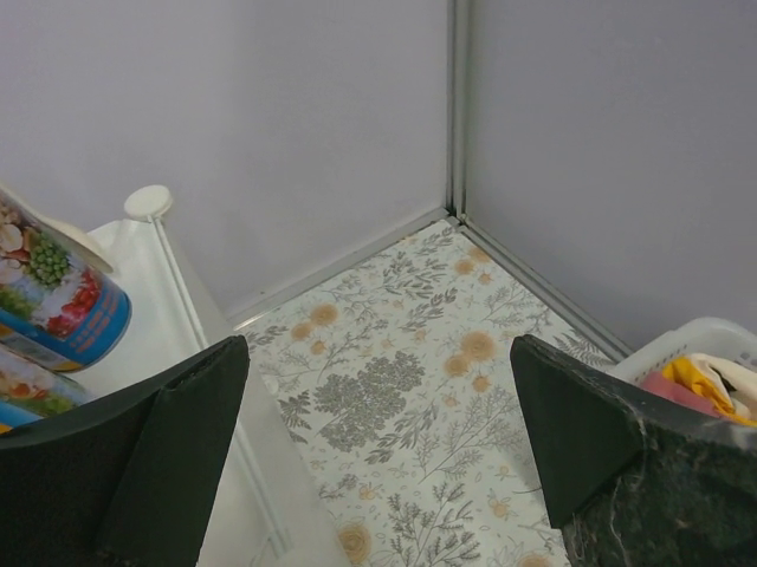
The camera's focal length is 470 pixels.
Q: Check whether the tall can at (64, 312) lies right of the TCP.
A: no
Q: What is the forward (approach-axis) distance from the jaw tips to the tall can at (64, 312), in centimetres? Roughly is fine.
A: approx. 7 cm
